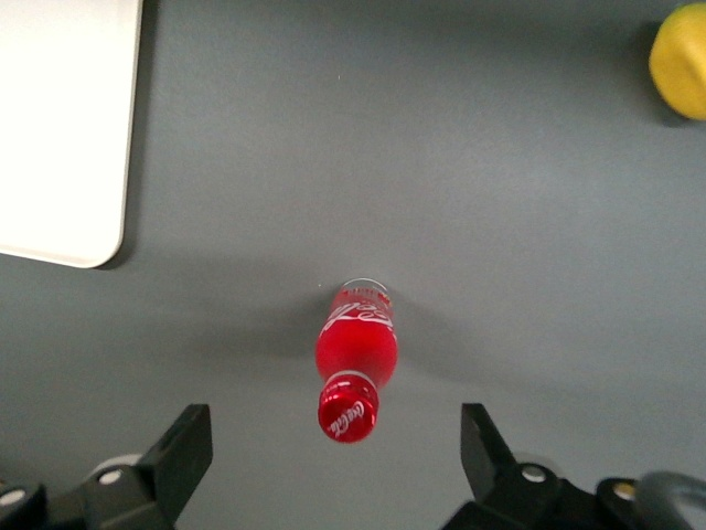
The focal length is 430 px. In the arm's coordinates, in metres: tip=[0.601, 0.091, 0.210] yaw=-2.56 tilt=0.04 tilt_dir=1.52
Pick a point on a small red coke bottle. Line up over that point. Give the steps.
Small red coke bottle: at (357, 353)
Spot straight below the gripper: (339, 367)
Offset right in the image ≈ 0.007 m
Offset up in the image ≈ -0.006 m (measured parallel to the ground, though from here the point appears above the landing spot)
Image right, in the arm's axes = (cos(yaw), sin(yaw)) = (cos(-2.56), sin(-2.56)) = (-0.836, -0.549)
Image up, in the arm's axes = (-sin(yaw), cos(yaw)) = (0.549, -0.836)
Move = offset right × image right + offset up × image up = 0.007 × (-0.836, -0.549) + (-0.006) × (0.549, -0.836) = (-0.009, 0.001) m
Goal = tip + move = (0.601, 0.091) + (-0.009, 0.001) = (0.592, 0.092) m
Length of the move = √((-0.009)² + 0.001²) = 0.009 m
Lined up to begin with (within 0.02 m)? 0.009 < 0.02, so yes
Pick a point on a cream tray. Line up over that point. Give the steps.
Cream tray: at (66, 133)
Spot straight below the gripper: (339, 367)
Offset right in the image ≈ -0.234 m
Offset up in the image ≈ 0.136 m
Image right, in the arm's axes = (cos(yaw), sin(yaw)) = (cos(-2.56), sin(-2.56)) = (-0.836, -0.549)
Image up, in the arm's axes = (-sin(yaw), cos(yaw)) = (0.549, -0.836)
Move = offset right × image right + offset up × image up = -0.234 × (-0.836, -0.549) + 0.136 × (0.549, -0.836) = (0.270, 0.015) m
Goal = tip + move = (0.601, 0.091) + (0.270, 0.015) = (0.871, 0.106) m
Length of the move = √(0.270² + 0.015²) = 0.270 m
Lined up to begin with (within 0.02 m)? 0.270 ≥ 0.02, so no
